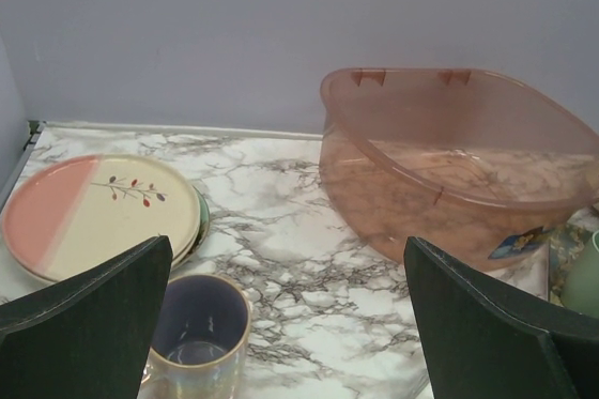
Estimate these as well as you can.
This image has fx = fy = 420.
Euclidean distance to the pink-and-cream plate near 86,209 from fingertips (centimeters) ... 43
